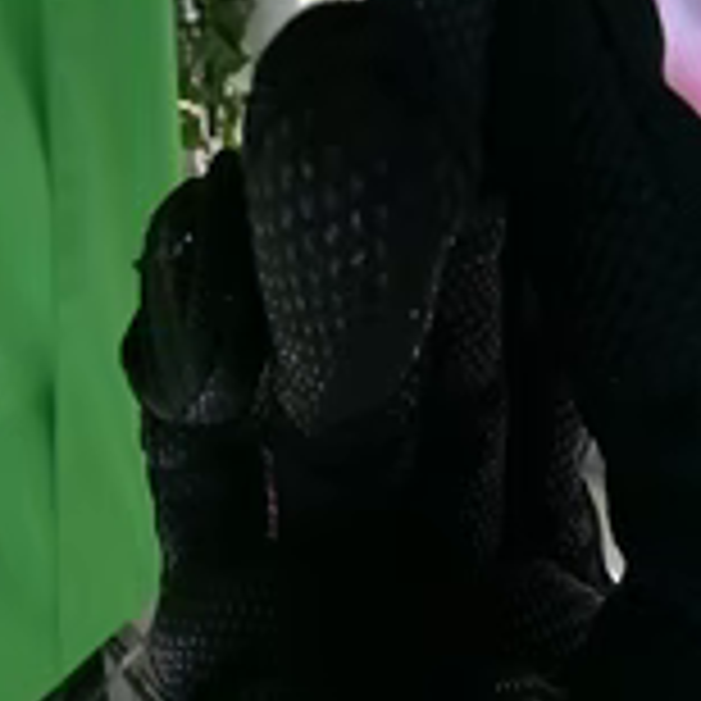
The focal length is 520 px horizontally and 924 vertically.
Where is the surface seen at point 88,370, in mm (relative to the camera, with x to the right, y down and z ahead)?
(-547, 23, 1080)

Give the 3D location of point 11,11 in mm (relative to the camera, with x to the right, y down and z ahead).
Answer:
(-602, -339, 889)

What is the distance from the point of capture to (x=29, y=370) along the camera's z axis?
39.66 inches

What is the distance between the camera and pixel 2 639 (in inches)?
41.86

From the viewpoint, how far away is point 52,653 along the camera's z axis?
112.7cm

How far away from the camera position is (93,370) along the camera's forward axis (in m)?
1.085

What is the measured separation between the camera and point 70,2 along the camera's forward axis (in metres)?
0.949

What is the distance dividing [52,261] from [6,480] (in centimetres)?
25.7

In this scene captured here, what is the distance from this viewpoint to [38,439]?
104.1 cm

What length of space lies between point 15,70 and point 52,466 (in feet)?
1.463

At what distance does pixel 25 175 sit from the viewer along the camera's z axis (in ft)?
3.100

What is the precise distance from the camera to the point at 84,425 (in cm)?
109.0

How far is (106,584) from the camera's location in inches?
46.31

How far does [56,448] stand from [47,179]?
309 mm

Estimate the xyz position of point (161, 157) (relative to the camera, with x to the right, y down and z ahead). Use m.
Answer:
(-0.410, -0.237, 1.102)
